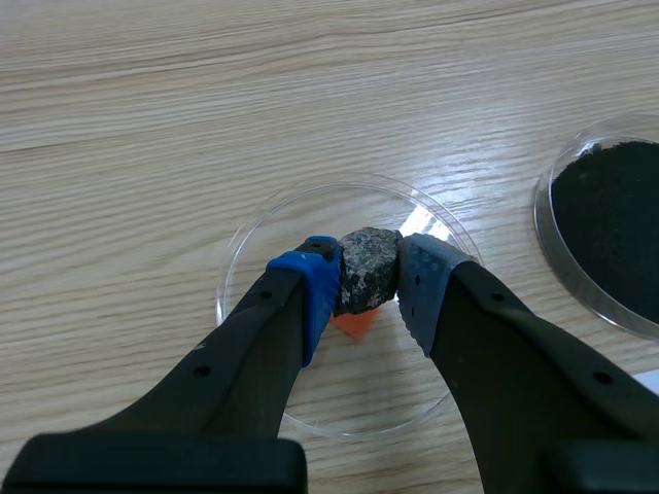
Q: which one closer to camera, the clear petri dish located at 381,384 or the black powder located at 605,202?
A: clear petri dish
